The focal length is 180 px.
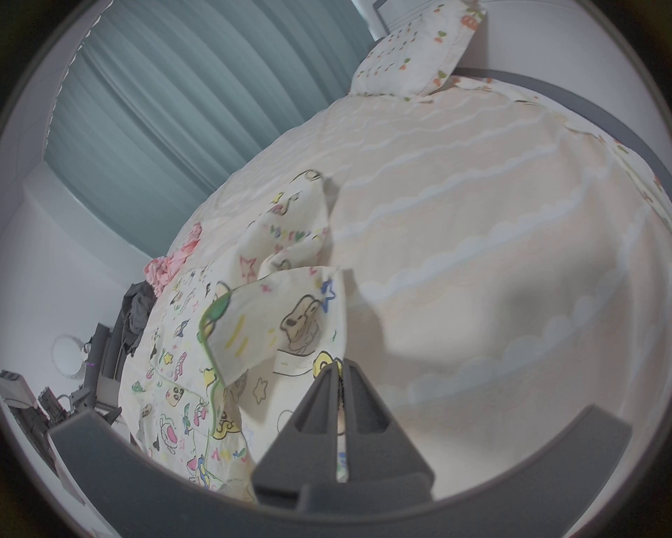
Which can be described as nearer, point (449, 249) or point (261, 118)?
point (449, 249)

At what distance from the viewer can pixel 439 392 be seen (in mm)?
81

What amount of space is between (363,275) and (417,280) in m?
0.043

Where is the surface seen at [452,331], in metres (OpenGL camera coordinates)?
(0.071, -0.038, -0.095)

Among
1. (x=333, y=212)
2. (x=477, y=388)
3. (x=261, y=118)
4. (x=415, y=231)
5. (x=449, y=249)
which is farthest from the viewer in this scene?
(x=261, y=118)

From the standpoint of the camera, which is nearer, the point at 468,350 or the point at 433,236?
the point at 468,350

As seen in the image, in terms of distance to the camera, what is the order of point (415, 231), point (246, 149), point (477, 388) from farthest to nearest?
1. point (246, 149)
2. point (415, 231)
3. point (477, 388)

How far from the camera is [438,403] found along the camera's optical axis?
0.257 ft

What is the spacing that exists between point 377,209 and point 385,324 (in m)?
0.118

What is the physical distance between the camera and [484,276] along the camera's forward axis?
0.100 meters

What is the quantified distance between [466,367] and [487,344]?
18mm

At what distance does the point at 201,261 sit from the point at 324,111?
0.921 metres

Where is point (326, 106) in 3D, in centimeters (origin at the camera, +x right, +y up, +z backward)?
(-6.4, 114.3, -100.6)

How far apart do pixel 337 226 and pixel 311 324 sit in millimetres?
111

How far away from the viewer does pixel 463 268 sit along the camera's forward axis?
110 millimetres

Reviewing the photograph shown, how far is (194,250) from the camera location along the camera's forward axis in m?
0.521

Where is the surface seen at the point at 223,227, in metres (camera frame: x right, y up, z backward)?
(-0.279, 0.104, -0.400)

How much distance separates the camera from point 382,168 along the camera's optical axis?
0.705 ft

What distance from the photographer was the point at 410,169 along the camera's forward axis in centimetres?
19.1

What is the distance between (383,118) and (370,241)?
1.133ft

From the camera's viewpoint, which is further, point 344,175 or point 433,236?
point 344,175

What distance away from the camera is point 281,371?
12.4 centimetres

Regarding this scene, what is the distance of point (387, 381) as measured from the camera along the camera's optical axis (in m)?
0.099
